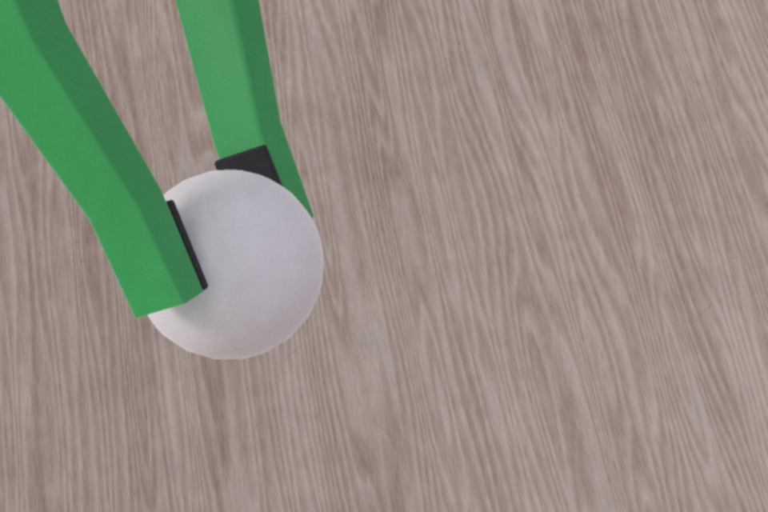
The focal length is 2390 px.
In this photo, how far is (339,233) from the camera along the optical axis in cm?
218.8

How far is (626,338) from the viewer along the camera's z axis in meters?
2.118

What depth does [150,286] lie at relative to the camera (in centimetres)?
51.0

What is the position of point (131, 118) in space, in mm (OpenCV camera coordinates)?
(-240, -130, 2275)

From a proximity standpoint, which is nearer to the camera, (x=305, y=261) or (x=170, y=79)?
(x=305, y=261)

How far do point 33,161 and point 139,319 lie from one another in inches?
8.62

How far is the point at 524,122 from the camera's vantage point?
2.287 metres

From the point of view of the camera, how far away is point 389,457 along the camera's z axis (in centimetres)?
202.5

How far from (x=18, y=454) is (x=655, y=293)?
584 mm

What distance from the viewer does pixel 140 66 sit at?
2321 millimetres

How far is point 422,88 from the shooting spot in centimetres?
231.3

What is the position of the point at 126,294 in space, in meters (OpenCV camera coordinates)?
(-0.055, 0.008, 0.513)

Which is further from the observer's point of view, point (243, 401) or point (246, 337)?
point (243, 401)

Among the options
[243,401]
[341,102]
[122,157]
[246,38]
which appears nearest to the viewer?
[122,157]

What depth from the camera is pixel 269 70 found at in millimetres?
562

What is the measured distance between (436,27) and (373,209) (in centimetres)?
25.1

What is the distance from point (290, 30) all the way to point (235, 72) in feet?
5.952
